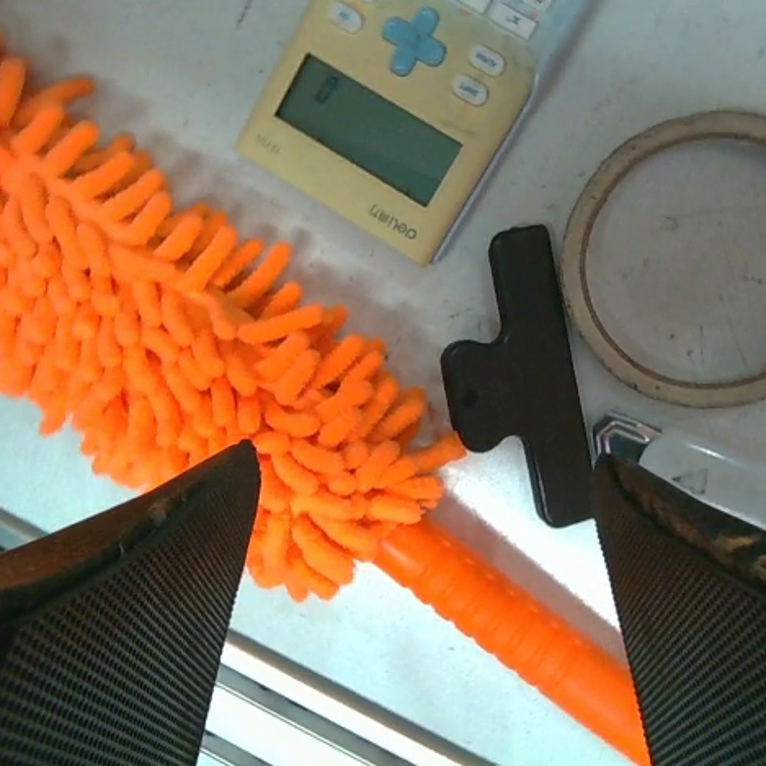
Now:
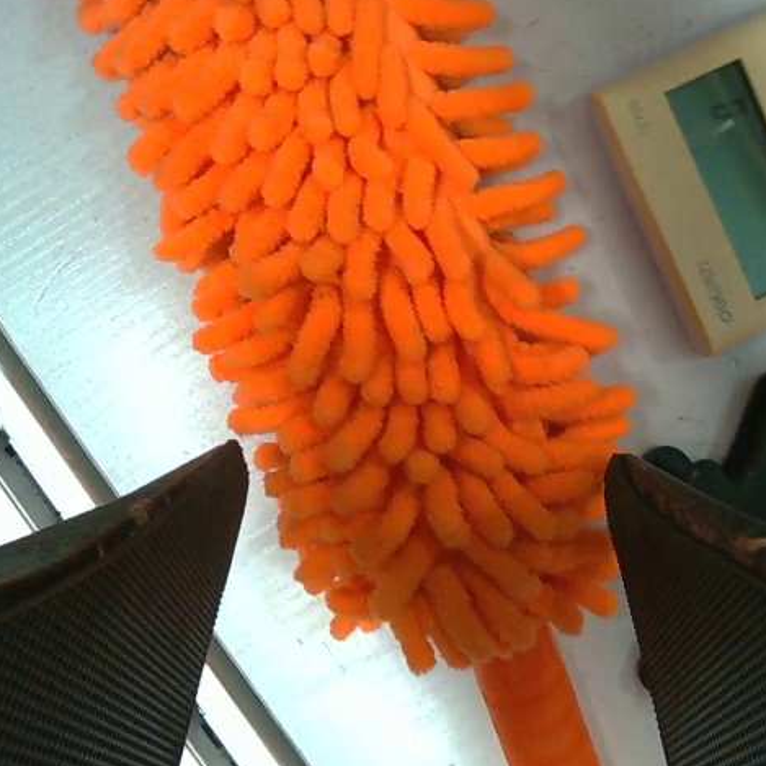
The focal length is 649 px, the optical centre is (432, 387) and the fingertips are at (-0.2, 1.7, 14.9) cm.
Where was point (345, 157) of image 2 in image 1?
[91, 312]
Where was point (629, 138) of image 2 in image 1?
[271, 162]
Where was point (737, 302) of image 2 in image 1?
[412, 218]
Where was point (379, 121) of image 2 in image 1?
[100, 278]
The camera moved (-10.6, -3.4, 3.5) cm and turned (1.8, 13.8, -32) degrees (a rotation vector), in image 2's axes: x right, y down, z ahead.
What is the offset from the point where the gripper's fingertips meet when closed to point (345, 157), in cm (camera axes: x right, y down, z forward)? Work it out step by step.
In image 1: (91, 312)
Lens distortion: small
Corrected for the turn = (91, 312) rotated by (-1.8, -13.8, 32) degrees = (-21, 79)
Parallax in x = -21 - 345 = -366 px
Pixels from centre = -21 - 432 = -453 px
Depth = (focal length * move right - pixels from centre * move ahead) / parallax = (649 * (-10.6) - (-453) * 3.5) / (-366) = (-6879.4 - (-1585.5)) / (-366) = -5293.9 / (-366) = 14.5 cm
Right of the camera = (x - centre x) * depth / focal length = (345 - 432) * 14.5 / 649 = -1.9 cm
Down from the camera = (y - centre y) * depth / focal length = (157 - 387) * 14.5 / 649 = -5.1 cm
Offset = (right, down, depth) - fingertips = (-1.9, -5.1, 14.5) - (-0.2, 1.7, 14.9) = (-1.7, -6.8, -0.4) cm
Would the fingertips close on that exact spot? no
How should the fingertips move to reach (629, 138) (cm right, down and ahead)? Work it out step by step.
In image 1: (271, 162)
Lens distortion: small
Corrected for the turn = (271, 162) rotated by (-1.8, -13.8, 32) degrees = (256, 72)
Parallax in x = 256 - 629 = -373 px
Pixels from centre = 256 - 432 = -176 px
Depth = (focal length * move right - pixels from centre * move ahead) / parallax = (649 * (-10.6) - (-176) * 3.5) / (-373) = (-6879.4 - (-616)) / (-373) = -6263.4 / (-373) = 16.8 cm
Right of the camera = (x - centre x) * depth / focal length = (629 - 432) * 16.8 / 649 = 5.1 cm
Down from the camera = (y - centre y) * depth / focal length = (138 - 387) * 16.8 / 649 = -6.4 cm
Offset = (right, down, depth) - fingertips = (5.1, -6.4, 16.8) - (-0.2, 1.7, 14.9) = (5.3, -8.1, 1.9) cm
Would the fingertips close on that exact spot? no
